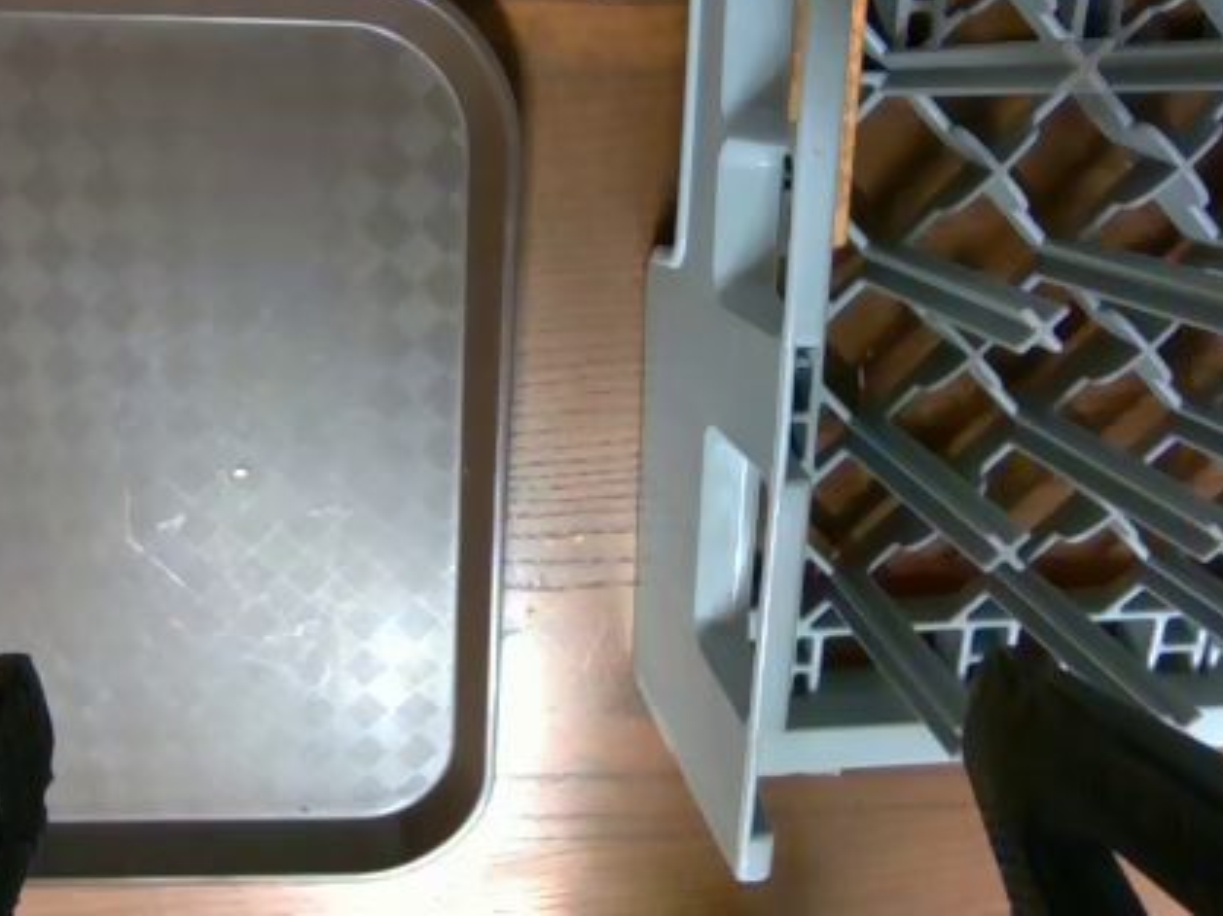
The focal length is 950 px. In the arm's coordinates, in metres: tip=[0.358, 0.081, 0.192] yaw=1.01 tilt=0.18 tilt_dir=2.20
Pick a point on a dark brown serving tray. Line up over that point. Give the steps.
Dark brown serving tray: at (36, 345)
Going straight down, the gripper lands at: (445, 326)
Error right in the picture ≈ -0.124 m
Error up in the picture ≈ -0.004 m
Picture right, in the arm's axes = (cos(yaw), sin(yaw)) = (cos(1.01), sin(1.01)) = (0.532, 0.847)
Picture up, in the arm's axes = (-sin(yaw), cos(yaw)) = (-0.847, 0.532)
Move = error right × picture right + error up × picture up = -0.124 × (0.532, 0.847) + (-0.004) × (-0.847, 0.532) = (-0.063, -0.107) m
Goal = tip + move = (0.358, 0.081) + (-0.063, -0.107) = (0.295, -0.026) m
Length of the move = √((-0.063)² + (-0.107)²) = 0.124 m
Lined up before moving (within 0.02 m)? 0.124 ≥ 0.02, so no
